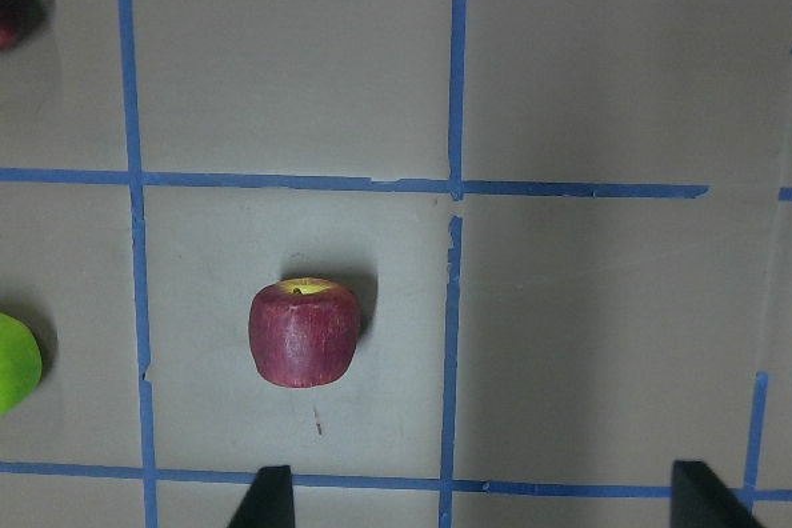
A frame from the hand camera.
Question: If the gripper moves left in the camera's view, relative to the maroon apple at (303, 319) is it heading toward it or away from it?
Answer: toward it

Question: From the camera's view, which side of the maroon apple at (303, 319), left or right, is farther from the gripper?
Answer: left

